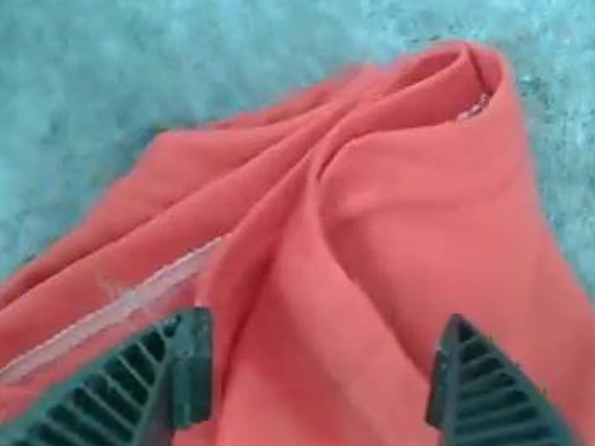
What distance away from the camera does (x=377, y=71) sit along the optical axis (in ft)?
0.604

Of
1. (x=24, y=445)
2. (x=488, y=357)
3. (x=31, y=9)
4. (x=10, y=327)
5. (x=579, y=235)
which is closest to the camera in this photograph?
(x=24, y=445)

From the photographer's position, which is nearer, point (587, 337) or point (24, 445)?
point (24, 445)

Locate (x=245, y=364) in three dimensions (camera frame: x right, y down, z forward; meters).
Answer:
(-0.011, 0.030, 0.158)

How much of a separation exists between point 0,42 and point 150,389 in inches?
4.23

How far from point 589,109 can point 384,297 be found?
0.266 ft

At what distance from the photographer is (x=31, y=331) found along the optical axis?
0.156 meters

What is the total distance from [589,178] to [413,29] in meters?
0.061

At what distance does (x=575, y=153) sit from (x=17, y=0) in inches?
5.69

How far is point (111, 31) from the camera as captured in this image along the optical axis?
0.587 ft

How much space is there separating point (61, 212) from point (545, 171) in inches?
4.89

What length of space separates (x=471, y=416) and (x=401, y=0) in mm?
115

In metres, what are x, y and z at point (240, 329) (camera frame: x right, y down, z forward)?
(-0.012, 0.022, 0.158)

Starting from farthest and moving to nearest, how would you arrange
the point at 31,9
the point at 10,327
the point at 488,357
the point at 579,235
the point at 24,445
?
the point at 579,235 → the point at 31,9 → the point at 10,327 → the point at 488,357 → the point at 24,445

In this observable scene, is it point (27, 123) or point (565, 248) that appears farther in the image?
point (565, 248)

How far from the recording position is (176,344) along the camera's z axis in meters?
0.119

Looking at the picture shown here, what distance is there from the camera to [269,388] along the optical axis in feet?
0.519

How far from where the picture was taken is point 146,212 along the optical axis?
0.161 metres

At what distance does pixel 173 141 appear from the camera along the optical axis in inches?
6.38

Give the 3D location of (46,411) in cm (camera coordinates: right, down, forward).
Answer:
(-3.3, 2.5, 9.8)

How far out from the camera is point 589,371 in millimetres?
181

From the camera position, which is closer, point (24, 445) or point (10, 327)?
point (24, 445)

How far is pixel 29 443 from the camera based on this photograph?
92mm
